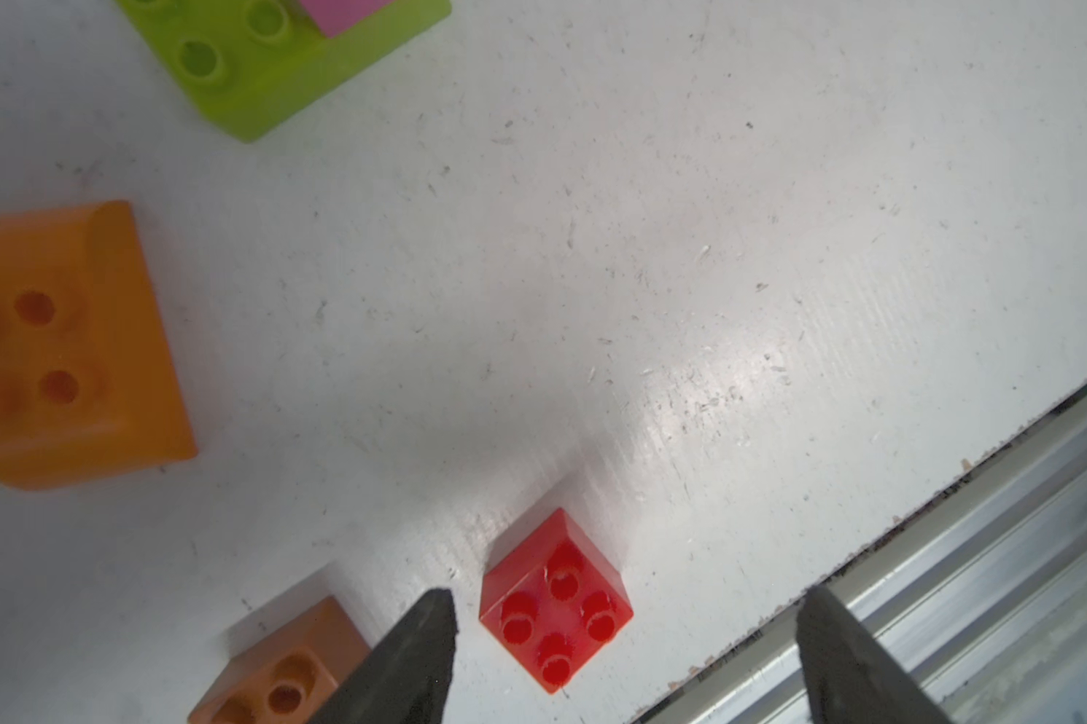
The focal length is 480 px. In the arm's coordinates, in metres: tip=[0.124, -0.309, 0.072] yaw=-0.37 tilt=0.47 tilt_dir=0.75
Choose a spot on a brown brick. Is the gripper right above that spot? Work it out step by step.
Brown brick: at (283, 671)
Where the gripper would land: (562, 486)
Gap right in the picture ≈ -0.072 m
Gap up in the picture ≈ -0.030 m
Picture right, in the arm's axes = (cos(yaw), sin(yaw)) = (cos(-0.37), sin(-0.37)) = (0.932, -0.362)
Picture up, in the arm's axes = (-sin(yaw), cos(yaw)) = (0.362, 0.932)
Move = gap right · picture right + gap up · picture up = -0.072 · (0.932, -0.362) + (-0.030) · (0.362, 0.932) = (-0.078, -0.002) m
New position = tip + move = (0.124, -0.309) + (-0.078, -0.002) = (0.046, -0.311) m
Length of the move = √((-0.078)² + (-0.002)²) = 0.078 m
Lined up (within 0.02 m)? 0.078 ≥ 0.02, so no
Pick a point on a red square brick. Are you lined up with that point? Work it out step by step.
Red square brick: at (557, 597)
Where the gripper would land: (562, 486)
Gap right in the picture ≈ -0.004 m
Gap up in the picture ≈ -0.019 m
Picture right, in the arm's axes = (cos(yaw), sin(yaw)) = (cos(-0.37), sin(-0.37)) = (0.932, -0.362)
Picture up, in the arm's axes = (-sin(yaw), cos(yaw)) = (0.362, 0.932)
Move = gap right · picture right + gap up · picture up = -0.004 · (0.932, -0.362) + (-0.019) · (0.362, 0.932) = (-0.011, -0.016) m
New position = tip + move = (0.124, -0.309) + (-0.011, -0.016) = (0.113, -0.325) m
Length of the move = √((-0.011)² + (-0.016)²) = 0.019 m
Lined up (within 0.02 m)? 0.019 < 0.02, so yes
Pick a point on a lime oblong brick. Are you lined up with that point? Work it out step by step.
Lime oblong brick: at (224, 27)
Where the gripper would land: (562, 486)
Gap right in the picture ≈ -0.080 m
Gap up in the picture ≈ 0.114 m
Picture right, in the arm's axes = (cos(yaw), sin(yaw)) = (cos(-0.37), sin(-0.37)) = (0.932, -0.362)
Picture up, in the arm's axes = (-sin(yaw), cos(yaw)) = (0.362, 0.932)
Move = gap right · picture right + gap up · picture up = -0.080 · (0.932, -0.362) + 0.114 · (0.362, 0.932) = (-0.033, 0.135) m
New position = tip + move = (0.124, -0.309) + (-0.033, 0.135) = (0.091, -0.174) m
Length of the move = √((-0.033)² + 0.135²) = 0.139 m
Lined up (within 0.02 m)? 0.139 ≥ 0.02, so no
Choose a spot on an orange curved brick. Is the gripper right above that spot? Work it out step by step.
Orange curved brick: at (41, 345)
Where the gripper would land: (562, 486)
Gap right in the picture ≈ -0.115 m
Gap up in the picture ≈ 0.047 m
Picture right, in the arm's axes = (cos(yaw), sin(yaw)) = (cos(-0.37), sin(-0.37)) = (0.932, -0.362)
Picture up, in the arm's axes = (-sin(yaw), cos(yaw)) = (0.362, 0.932)
Move = gap right · picture right + gap up · picture up = -0.115 · (0.932, -0.362) + 0.047 · (0.362, 0.932) = (-0.090, 0.085) m
New position = tip + move = (0.124, -0.309) + (-0.090, 0.085) = (0.034, -0.224) m
Length of the move = √((-0.090)² + 0.085²) = 0.124 m
Lined up (within 0.02 m)? 0.124 ≥ 0.02, so no
